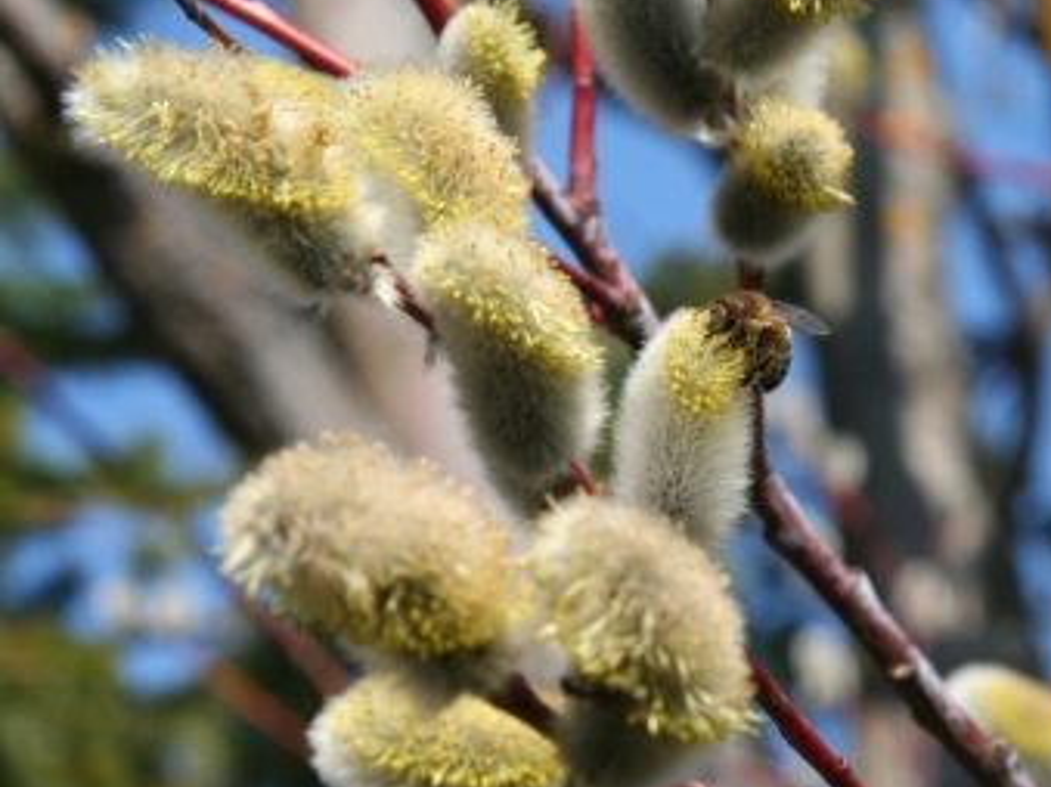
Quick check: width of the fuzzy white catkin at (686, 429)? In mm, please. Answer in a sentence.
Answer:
The estimated width of the fuzzy white catkin at (686, 429) is 17 mm.
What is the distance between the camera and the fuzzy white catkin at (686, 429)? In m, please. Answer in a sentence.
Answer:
The fuzzy white catkin at (686, 429) sits 0.475 m from the camera.
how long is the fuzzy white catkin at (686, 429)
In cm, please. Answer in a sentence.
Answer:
Physically, the fuzzy white catkin at (686, 429) is about 3.0 cm in length.
